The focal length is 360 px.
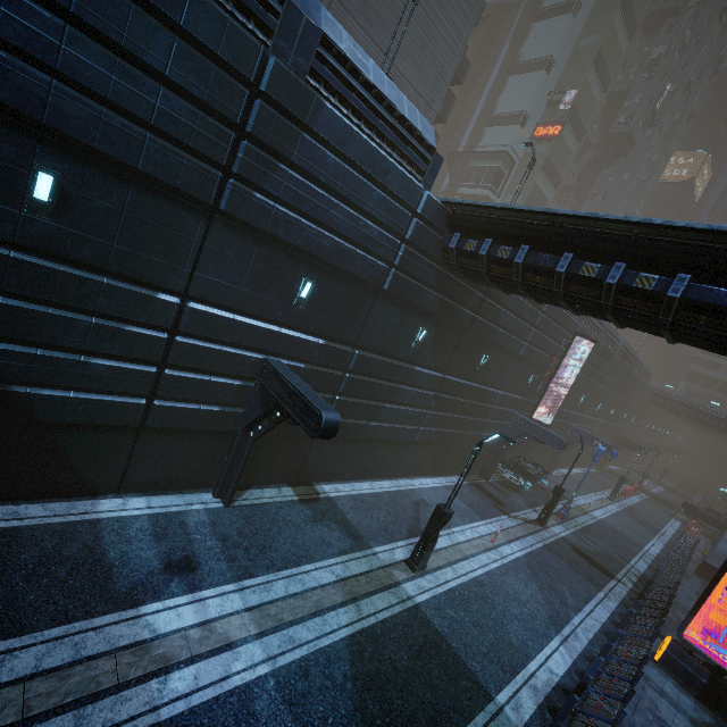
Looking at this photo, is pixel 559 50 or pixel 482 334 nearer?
pixel 482 334

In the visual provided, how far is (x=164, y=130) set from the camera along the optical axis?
7547 millimetres

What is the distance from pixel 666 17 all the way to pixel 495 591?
7826 centimetres

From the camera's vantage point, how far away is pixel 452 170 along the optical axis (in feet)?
156

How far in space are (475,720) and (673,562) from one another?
878 inches

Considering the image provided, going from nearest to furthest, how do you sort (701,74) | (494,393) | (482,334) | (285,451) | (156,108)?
(156,108), (285,451), (482,334), (494,393), (701,74)

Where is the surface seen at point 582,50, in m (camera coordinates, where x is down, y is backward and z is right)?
(-35.16, -40.84, 24.57)

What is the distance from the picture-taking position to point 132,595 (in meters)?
7.86

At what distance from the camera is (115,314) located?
8.32m

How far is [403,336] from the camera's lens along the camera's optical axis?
14.8m

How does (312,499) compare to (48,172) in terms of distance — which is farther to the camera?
(312,499)

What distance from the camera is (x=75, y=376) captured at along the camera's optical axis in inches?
328

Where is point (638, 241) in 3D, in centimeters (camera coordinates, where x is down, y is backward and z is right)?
(-299, -891, 676)

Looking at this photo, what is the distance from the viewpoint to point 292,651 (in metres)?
8.17

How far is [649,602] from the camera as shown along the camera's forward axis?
16562 millimetres

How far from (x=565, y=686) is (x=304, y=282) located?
1401cm

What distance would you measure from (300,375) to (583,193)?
218ft

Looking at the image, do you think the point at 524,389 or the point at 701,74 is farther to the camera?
the point at 701,74

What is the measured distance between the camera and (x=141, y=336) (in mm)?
8836

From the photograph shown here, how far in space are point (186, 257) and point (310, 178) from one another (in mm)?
3920

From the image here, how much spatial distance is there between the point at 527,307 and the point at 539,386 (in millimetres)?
7561

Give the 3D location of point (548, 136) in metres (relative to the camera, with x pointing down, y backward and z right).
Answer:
(-26.01, -41.72, 21.19)

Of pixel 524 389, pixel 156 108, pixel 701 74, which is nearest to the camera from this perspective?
pixel 156 108
